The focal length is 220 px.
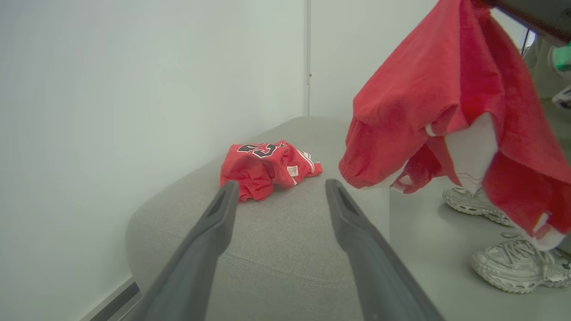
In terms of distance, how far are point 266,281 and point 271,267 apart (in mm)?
20

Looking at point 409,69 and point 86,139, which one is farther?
point 86,139

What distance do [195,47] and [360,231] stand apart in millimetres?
772

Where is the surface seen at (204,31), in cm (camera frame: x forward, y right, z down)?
(69.7, -25.9, -40.2)

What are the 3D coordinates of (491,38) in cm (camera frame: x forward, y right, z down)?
(15.1, 15.0, -8.6)

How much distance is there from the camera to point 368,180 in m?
0.209

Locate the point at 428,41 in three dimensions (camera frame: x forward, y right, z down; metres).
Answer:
(0.142, 0.096, -0.076)

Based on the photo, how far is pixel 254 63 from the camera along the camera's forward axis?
3.326 feet

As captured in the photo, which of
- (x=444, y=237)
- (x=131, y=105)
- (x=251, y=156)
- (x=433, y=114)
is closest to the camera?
(x=433, y=114)

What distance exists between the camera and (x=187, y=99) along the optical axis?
70.2 cm

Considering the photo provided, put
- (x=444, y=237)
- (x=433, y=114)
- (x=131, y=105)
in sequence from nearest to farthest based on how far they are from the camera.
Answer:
(x=433, y=114), (x=131, y=105), (x=444, y=237)

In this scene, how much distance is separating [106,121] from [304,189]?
0.486m

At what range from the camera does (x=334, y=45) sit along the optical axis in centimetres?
125.2

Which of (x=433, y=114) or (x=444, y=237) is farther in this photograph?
(x=444, y=237)

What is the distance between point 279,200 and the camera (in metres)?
0.438

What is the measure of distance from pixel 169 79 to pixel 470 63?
0.687 metres

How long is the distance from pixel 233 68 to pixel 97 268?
772mm

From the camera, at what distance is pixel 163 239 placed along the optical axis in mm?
414

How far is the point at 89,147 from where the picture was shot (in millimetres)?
477

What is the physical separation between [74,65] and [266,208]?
485mm

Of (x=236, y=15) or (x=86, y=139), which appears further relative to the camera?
(x=236, y=15)

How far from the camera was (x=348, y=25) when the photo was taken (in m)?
1.188

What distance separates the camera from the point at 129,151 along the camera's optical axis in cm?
56.4
